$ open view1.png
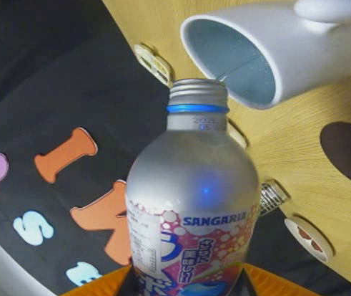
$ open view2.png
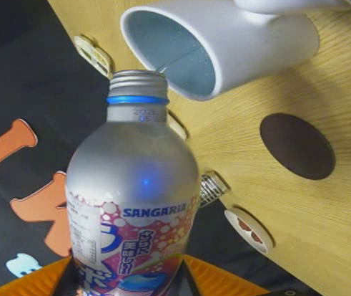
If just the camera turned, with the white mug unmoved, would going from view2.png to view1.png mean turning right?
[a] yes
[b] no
[b] no
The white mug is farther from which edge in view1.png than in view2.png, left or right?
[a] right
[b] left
[b] left
